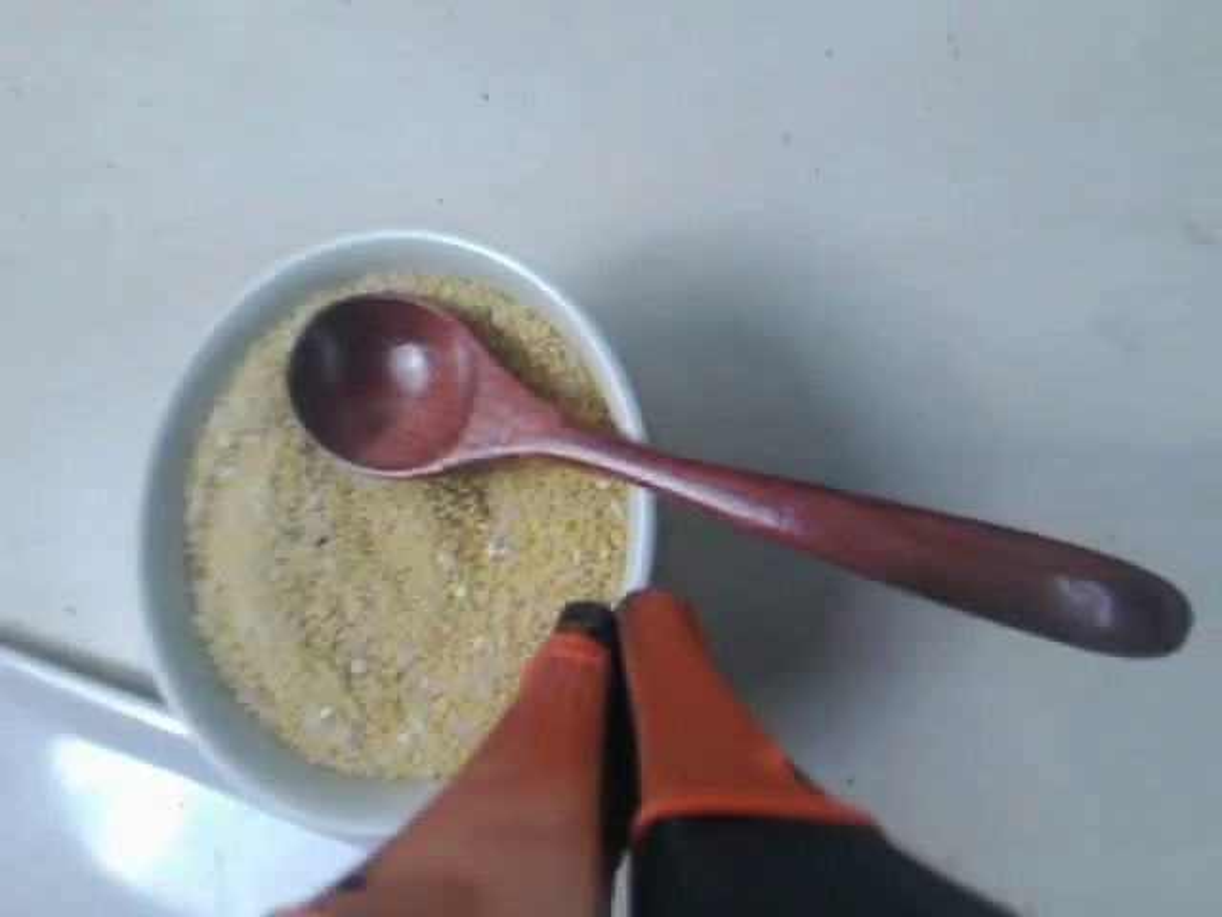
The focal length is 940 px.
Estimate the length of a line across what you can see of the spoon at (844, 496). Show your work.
Physical span ≈ 17.0 cm
Edge pixels: (291, 361), (1150, 571)
Span in the image = √((1150 − 291)² + (571 − 361)²) = 884 px
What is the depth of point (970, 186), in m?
0.21
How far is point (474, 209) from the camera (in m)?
0.26
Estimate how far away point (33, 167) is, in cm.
32.9
